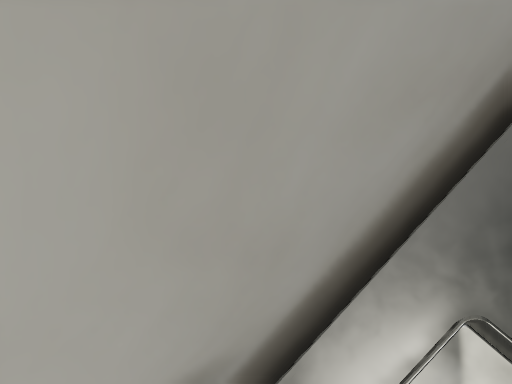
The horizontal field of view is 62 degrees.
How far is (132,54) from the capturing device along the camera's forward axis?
0.235m

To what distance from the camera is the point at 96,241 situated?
310 mm

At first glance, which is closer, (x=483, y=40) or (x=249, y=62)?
(x=249, y=62)

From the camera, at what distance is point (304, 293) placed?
2.563 feet

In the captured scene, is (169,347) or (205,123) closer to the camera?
(205,123)

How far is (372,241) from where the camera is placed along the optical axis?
2.912 feet

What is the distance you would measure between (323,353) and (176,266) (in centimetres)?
53.3

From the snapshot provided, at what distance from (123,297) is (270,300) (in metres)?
0.332

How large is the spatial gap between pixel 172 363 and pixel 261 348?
296mm

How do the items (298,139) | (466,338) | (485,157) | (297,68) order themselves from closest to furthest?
(297,68), (298,139), (466,338), (485,157)

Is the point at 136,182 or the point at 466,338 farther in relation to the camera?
the point at 466,338

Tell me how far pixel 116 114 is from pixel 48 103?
0.134 ft

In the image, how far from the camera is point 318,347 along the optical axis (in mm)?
842

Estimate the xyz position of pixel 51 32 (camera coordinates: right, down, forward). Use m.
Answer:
(-0.095, -0.074, 0.199)

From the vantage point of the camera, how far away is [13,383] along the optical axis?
0.350 meters

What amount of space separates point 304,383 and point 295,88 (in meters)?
0.663

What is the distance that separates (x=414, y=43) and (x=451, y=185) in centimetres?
72.7

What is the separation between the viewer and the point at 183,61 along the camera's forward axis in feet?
0.859

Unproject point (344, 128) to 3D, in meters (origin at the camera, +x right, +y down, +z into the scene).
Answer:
(0.097, -0.070, 0.470)

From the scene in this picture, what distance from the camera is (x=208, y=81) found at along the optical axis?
28.7cm

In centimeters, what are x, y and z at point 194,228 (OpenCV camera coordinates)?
(-5.6, 3.3, 38.9)

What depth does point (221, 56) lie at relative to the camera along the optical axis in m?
0.280

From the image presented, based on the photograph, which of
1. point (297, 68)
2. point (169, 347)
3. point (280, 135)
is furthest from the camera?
point (169, 347)
